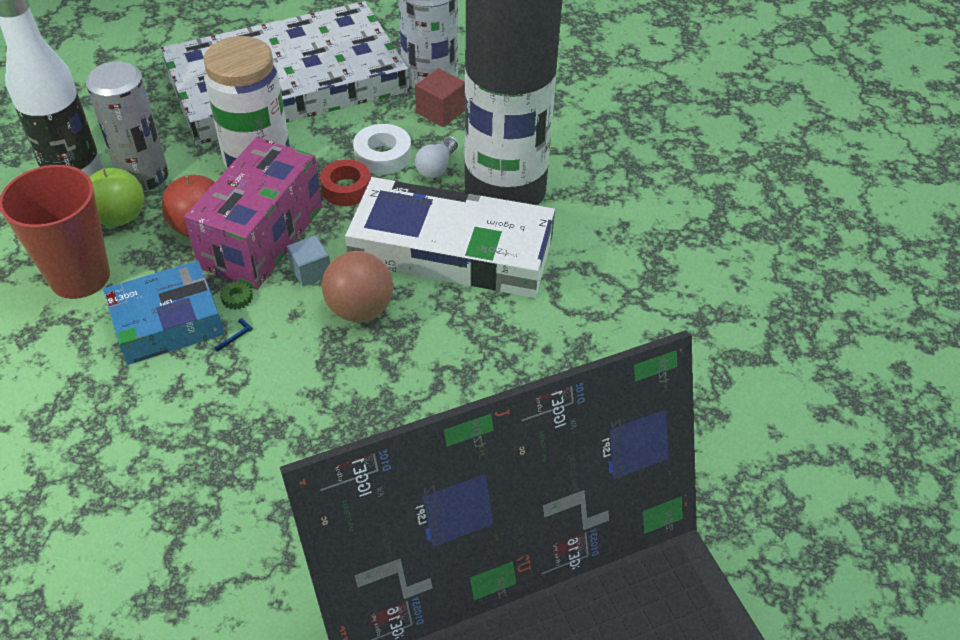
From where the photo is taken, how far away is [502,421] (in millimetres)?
714

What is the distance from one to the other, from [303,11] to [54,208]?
474 mm

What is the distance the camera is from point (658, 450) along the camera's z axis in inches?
30.80

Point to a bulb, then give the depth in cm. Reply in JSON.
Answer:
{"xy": [435, 157], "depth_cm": 109.6}

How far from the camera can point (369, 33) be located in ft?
4.052

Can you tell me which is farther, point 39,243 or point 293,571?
point 39,243

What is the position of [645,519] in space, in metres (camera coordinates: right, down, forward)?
(0.129, 0.156, 0.810)

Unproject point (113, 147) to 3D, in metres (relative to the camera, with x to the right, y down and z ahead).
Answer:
(-0.371, -0.175, 1.052)

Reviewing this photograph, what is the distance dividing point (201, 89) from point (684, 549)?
72.9 cm

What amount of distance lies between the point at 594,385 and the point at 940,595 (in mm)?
340

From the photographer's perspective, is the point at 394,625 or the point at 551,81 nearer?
the point at 394,625

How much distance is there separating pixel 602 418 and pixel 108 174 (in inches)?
23.02

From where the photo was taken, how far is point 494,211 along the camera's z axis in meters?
1.032

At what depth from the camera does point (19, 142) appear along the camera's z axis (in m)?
1.150

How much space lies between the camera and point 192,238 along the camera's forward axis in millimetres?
996

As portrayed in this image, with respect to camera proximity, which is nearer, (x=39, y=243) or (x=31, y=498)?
(x=31, y=498)

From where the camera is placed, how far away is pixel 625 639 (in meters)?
0.776

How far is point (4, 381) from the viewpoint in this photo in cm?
93.8
